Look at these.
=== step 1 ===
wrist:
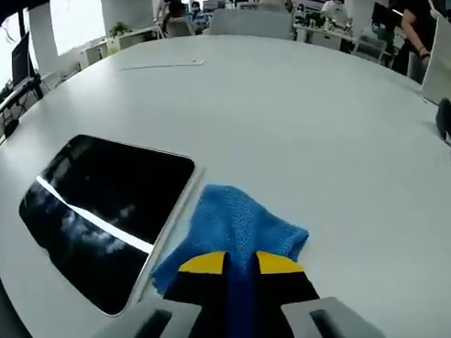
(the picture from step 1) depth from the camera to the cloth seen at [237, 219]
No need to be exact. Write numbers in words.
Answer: Twelve centimetres.
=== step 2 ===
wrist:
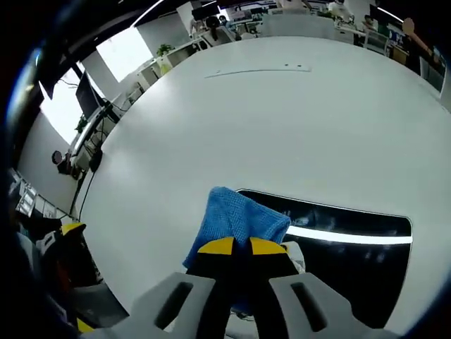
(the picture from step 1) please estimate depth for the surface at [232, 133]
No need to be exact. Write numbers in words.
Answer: Twenty-two centimetres.
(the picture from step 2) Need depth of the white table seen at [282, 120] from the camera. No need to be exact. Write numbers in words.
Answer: Twenty centimetres.
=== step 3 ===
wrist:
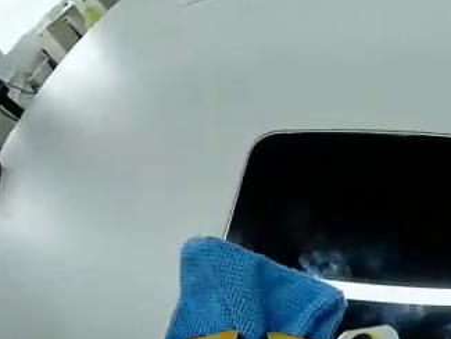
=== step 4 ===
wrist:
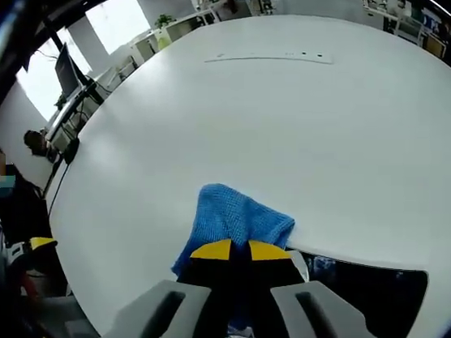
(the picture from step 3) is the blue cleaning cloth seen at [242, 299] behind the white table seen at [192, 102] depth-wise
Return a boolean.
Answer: False
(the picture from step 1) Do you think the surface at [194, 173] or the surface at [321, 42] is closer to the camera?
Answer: The surface at [194, 173].
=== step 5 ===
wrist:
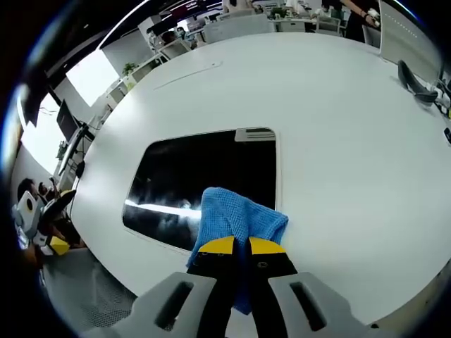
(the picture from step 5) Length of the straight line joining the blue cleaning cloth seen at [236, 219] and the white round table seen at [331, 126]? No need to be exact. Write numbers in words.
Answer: Seventeen centimetres.
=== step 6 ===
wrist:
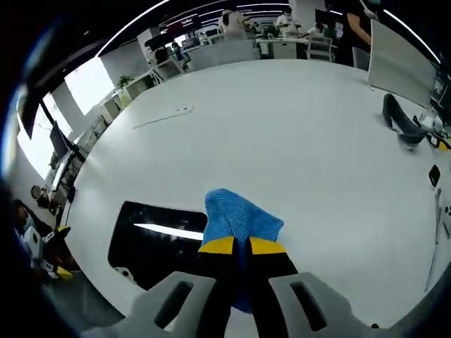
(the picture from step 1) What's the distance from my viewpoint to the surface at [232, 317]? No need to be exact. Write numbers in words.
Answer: Eight centimetres.
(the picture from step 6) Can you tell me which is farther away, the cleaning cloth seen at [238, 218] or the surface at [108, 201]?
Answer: The surface at [108, 201].
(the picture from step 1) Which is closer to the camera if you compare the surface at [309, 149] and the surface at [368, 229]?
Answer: The surface at [368, 229].
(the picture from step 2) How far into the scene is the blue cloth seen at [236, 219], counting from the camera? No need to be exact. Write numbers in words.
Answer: Eleven centimetres.
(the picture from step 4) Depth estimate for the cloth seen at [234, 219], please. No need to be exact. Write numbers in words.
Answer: Twelve centimetres.
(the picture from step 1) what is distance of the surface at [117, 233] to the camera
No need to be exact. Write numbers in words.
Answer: Thirteen centimetres.
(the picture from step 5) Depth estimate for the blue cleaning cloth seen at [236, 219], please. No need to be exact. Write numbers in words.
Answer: Eleven centimetres.
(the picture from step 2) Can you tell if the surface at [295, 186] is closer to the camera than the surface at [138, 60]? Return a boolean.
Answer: True
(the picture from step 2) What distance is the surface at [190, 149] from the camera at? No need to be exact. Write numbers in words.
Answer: Twenty-three centimetres.
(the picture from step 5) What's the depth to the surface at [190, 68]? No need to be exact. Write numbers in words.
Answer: Forty-six centimetres.
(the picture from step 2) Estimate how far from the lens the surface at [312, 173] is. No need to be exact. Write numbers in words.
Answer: Fifteen centimetres.
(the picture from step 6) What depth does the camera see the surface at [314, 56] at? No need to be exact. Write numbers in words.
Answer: One hundred seventy-six centimetres.
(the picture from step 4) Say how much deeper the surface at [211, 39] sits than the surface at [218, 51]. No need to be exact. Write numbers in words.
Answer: Eleven centimetres.
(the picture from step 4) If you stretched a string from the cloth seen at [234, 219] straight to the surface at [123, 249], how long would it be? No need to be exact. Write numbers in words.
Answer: Sixteen centimetres.
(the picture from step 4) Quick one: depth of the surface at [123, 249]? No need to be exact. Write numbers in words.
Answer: Seventeen centimetres.
